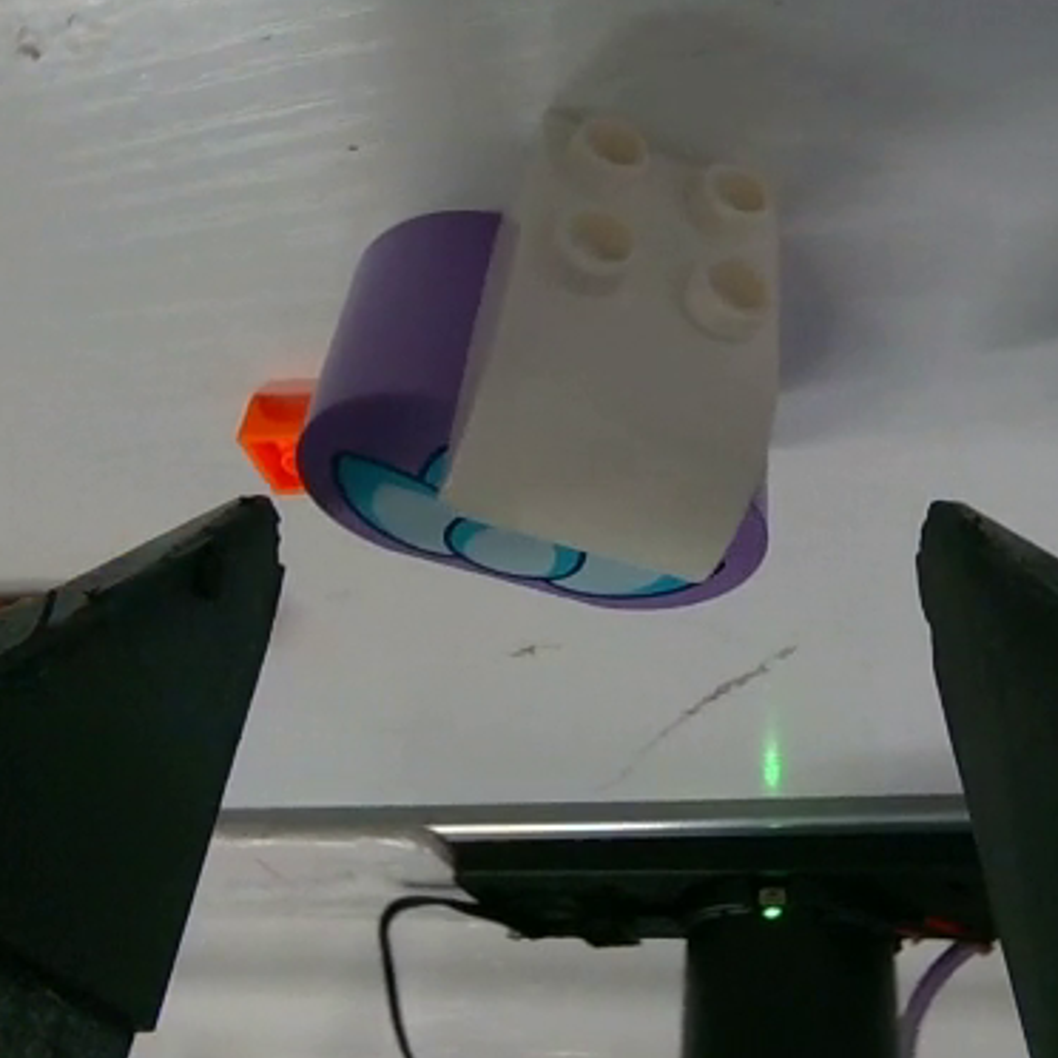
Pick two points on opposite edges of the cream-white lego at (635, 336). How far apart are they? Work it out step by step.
Physical span ≈ 4.7 cm
Edges: (583, 547), (680, 161)
Span in pixels = sqrt((680 - 583)^2 + (547 - 161)^2) = 398 px
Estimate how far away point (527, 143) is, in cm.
13.9
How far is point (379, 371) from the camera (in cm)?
13.6
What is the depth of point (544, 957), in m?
0.469
